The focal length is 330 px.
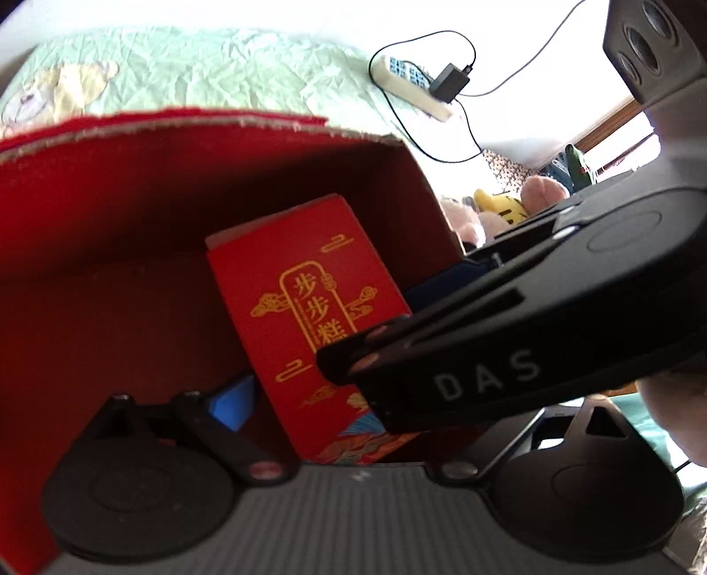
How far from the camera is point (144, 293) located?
184 millimetres

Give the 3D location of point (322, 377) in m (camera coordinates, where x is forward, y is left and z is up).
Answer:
(0.132, 0.017, -0.035)

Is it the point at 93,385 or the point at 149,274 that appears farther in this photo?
the point at 149,274

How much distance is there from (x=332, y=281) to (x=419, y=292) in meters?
0.04

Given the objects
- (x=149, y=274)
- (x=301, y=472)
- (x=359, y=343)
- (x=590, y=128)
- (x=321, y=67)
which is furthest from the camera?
(x=590, y=128)

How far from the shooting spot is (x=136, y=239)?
15.9 centimetres

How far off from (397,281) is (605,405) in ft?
0.49

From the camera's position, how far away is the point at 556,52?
1.891 feet

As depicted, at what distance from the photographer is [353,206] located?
0.743ft

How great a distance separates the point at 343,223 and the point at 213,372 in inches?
4.96

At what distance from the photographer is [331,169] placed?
7.14 inches

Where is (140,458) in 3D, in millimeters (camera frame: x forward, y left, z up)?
(54, 50, -37)

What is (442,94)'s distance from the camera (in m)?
0.46

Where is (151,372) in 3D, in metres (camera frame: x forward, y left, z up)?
(0.169, 0.132, -0.049)

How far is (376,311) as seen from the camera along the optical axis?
5.69 inches

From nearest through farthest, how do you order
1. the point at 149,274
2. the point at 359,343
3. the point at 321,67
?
the point at 359,343 → the point at 149,274 → the point at 321,67

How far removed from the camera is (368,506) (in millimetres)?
51

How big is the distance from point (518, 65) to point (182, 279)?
34.37 inches

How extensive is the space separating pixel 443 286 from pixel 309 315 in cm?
6.2

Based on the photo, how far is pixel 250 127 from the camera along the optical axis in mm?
127

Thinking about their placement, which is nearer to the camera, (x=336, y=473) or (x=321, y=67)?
(x=336, y=473)

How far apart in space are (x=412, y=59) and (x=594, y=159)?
118.9 cm
